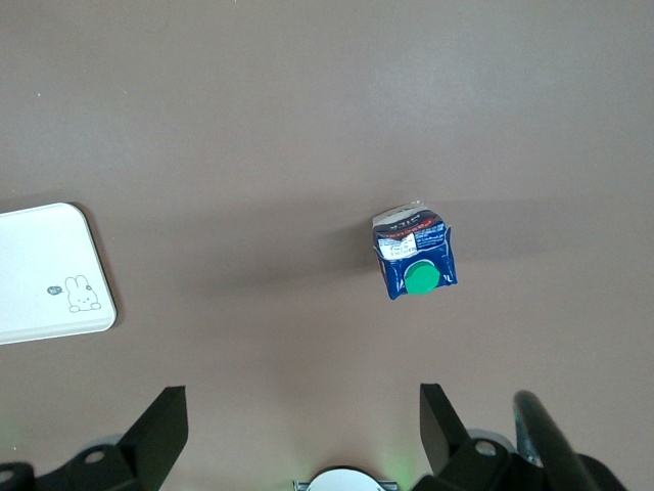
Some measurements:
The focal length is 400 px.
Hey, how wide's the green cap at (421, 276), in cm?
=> Something like 3.4 centimeters.
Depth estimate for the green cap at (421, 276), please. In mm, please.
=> Somewhere near 377 millimeters.
